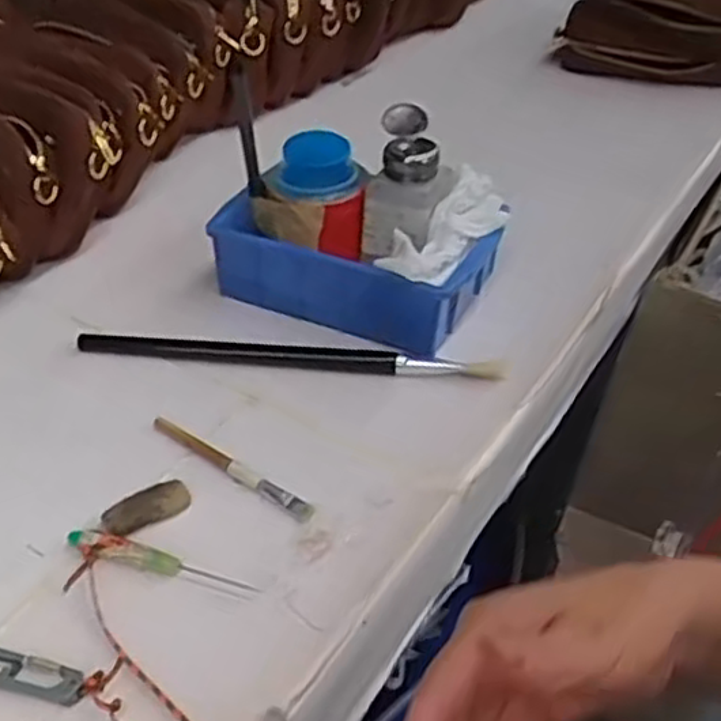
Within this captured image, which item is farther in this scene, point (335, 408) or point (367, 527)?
point (335, 408)

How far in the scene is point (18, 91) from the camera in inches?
27.69

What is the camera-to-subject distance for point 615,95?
1.113m

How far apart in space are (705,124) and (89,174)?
796 millimetres

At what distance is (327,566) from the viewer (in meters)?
0.486

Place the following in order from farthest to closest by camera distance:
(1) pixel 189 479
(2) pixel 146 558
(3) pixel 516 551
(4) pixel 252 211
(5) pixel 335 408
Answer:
(3) pixel 516 551
(4) pixel 252 211
(5) pixel 335 408
(1) pixel 189 479
(2) pixel 146 558

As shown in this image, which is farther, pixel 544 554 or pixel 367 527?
pixel 544 554

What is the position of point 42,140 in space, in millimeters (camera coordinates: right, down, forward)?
(-253, -174, 695)

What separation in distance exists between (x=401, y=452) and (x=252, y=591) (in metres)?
0.147

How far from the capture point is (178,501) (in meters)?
0.509

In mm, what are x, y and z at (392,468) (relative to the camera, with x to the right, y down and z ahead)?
(20, 68, 550)

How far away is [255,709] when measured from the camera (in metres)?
0.408

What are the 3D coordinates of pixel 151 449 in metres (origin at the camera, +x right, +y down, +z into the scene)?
(-0.134, 0.057, 0.551)

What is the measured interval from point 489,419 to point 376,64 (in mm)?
692

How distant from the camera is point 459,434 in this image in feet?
1.909

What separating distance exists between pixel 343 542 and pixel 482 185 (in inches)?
12.01

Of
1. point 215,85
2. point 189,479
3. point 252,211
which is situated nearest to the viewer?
point 189,479

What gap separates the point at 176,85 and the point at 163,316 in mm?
310

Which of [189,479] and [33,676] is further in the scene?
[189,479]

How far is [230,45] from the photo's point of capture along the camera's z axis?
2.914 feet

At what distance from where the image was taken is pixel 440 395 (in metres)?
0.609

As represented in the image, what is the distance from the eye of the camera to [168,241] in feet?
2.262

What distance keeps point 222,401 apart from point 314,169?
205 millimetres
